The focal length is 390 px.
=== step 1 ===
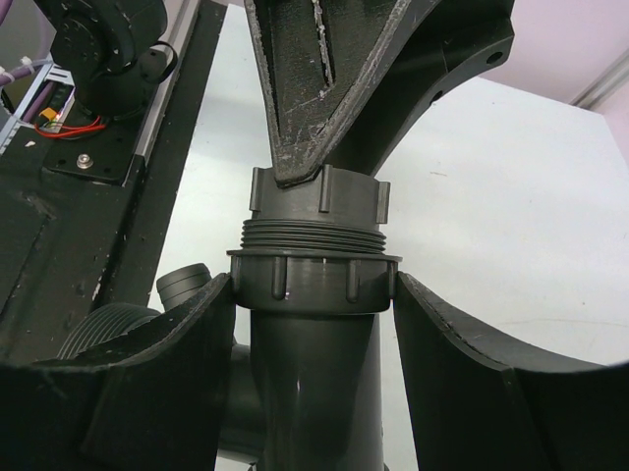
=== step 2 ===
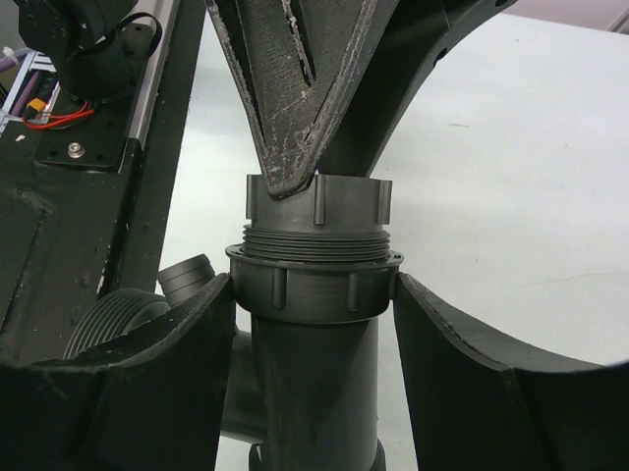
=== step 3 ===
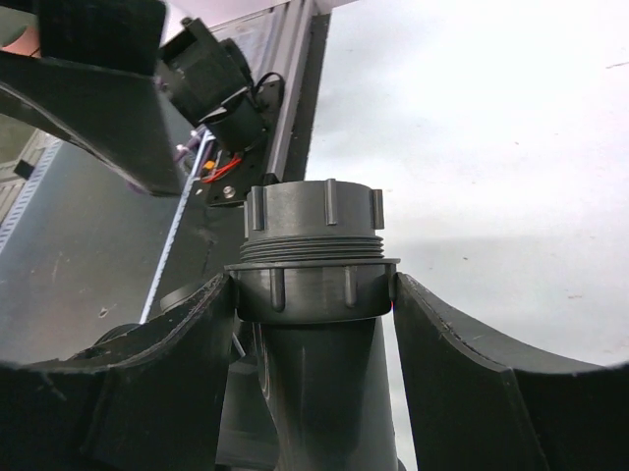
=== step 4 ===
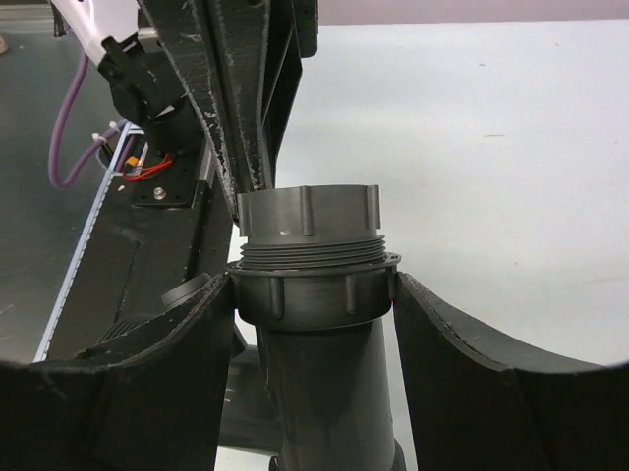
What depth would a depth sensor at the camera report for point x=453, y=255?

~15.9 inches

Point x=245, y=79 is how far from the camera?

~5.1 inches

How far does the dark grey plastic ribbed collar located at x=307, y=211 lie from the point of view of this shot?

~5.1 inches

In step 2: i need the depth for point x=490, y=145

~18.2 inches

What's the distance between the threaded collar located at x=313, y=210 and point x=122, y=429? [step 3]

~3.4 inches

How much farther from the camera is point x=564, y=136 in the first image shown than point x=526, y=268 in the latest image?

10.2 inches

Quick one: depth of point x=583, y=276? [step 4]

~15.2 inches

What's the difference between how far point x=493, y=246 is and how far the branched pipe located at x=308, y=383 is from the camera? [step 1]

~14.0 inches

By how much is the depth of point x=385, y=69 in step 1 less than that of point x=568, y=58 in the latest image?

16.5 inches

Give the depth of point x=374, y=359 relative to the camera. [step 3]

~5.4 inches

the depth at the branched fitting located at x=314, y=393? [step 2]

~4.9 inches

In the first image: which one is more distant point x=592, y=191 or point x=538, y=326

point x=592, y=191

